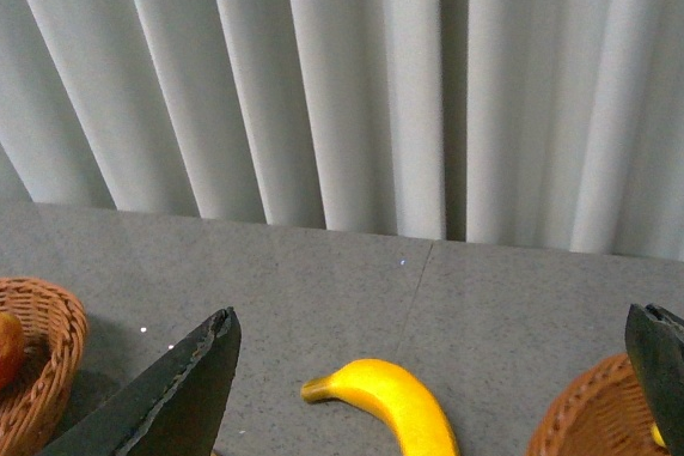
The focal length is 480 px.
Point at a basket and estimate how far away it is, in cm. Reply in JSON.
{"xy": [591, 444], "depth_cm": 28.9}
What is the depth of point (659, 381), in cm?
8.9
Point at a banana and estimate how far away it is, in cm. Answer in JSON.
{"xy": [376, 385], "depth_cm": 34.5}
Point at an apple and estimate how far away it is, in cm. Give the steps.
Location: (10, 336)
Edges: (10, 314), (10, 382)
Apparent size = 382 − 314 = 68 px
Real size ≈ 5.7 cm
Depth = focal length × real size ÷ apparent size = 480 × 5.7 ÷ 68 = 40.2 cm
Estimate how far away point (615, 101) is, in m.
0.438
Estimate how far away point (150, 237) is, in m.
0.627
